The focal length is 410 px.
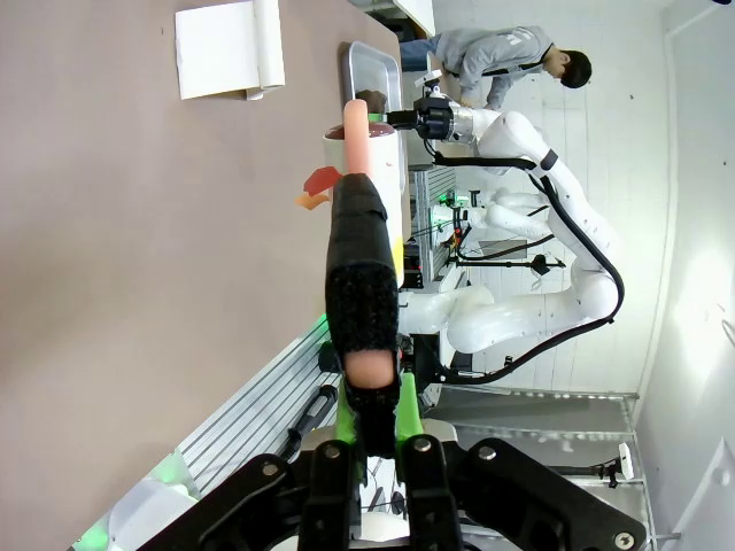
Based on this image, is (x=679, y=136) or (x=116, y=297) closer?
(x=116, y=297)

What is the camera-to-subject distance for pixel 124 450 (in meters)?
0.33

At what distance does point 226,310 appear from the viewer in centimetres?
47.5

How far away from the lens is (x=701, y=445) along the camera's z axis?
2.33 metres

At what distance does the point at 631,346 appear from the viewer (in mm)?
3745

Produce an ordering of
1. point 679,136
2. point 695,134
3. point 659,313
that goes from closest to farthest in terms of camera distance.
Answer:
point 695,134, point 679,136, point 659,313

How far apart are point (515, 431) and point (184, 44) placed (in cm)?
411.4

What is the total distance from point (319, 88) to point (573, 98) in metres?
3.61

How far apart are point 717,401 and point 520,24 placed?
3.67m

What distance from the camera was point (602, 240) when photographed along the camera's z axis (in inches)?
31.43

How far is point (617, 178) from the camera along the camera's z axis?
10.981 feet

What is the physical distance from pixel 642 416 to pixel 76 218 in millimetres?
4666

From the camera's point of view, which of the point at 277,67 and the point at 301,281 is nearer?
the point at 277,67

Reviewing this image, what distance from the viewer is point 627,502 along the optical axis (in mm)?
2824

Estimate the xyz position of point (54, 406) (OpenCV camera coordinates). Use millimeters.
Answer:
(-259, 89, 256)

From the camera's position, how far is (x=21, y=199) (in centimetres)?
22.1

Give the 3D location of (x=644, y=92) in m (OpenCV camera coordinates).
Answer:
(2.511, -1.907, 2.962)

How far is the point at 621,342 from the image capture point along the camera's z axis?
377.9 centimetres

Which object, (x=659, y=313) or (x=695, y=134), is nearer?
(x=695, y=134)

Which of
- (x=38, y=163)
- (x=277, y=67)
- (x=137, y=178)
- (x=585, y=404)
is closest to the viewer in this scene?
(x=38, y=163)

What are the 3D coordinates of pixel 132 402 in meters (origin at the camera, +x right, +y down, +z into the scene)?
(-0.230, 0.100, 0.339)

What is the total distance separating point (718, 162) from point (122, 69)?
360.7 cm

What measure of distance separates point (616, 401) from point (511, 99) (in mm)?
3387
